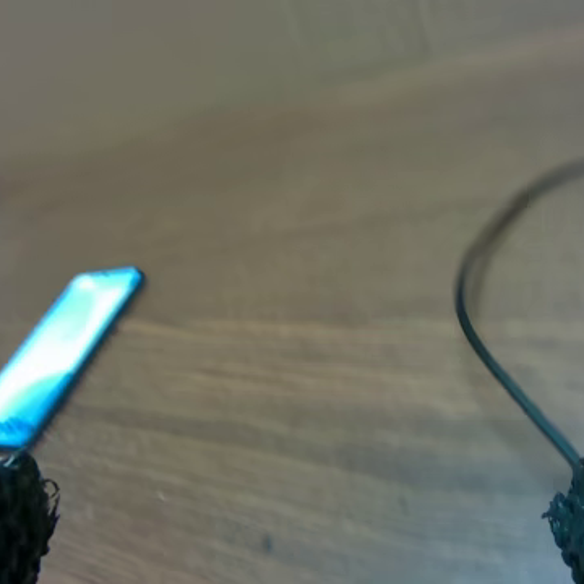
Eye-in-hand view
**Distance between end-effector fingertips and the phone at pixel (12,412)? Tell me briefly.**
32 centimeters, roughly.

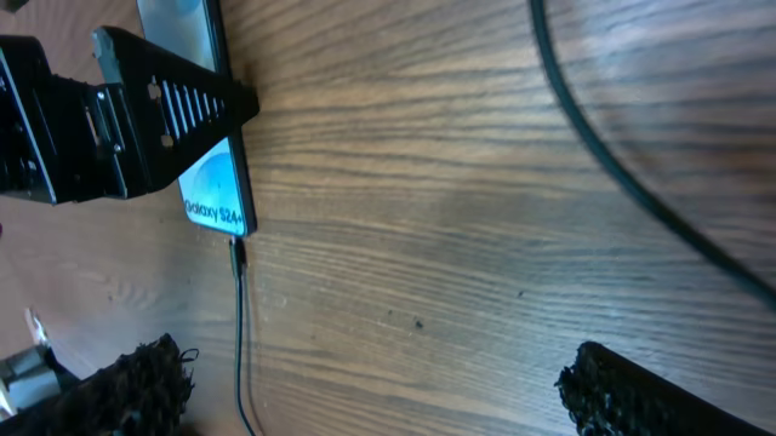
**Distance between end-effector fingertips and the phone? Tell me briefly.**
24 centimeters, roughly.

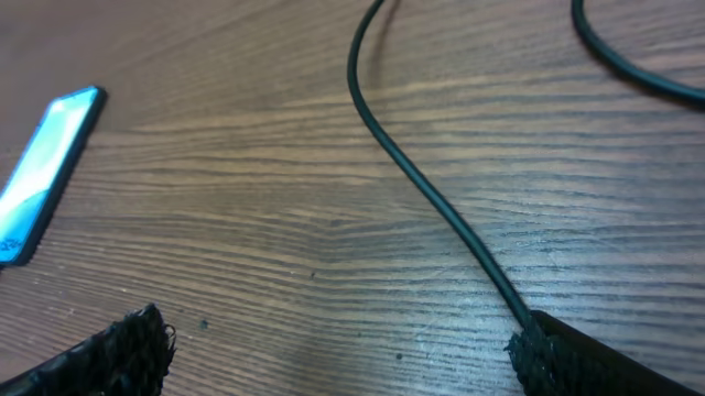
**Distance between end-effector fingertips and the phone? Tell me briefly.**
31 centimeters, roughly.

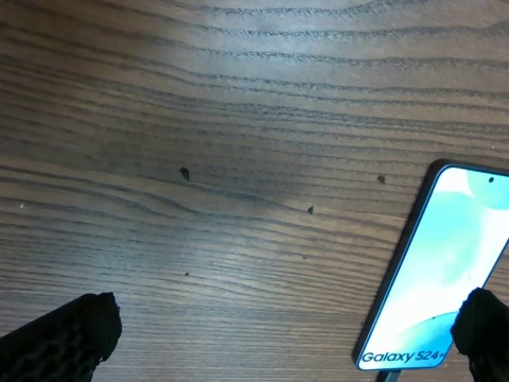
**Distance between end-effector fingertips and the phone? Tell me briefly.**
16 centimeters, roughly.

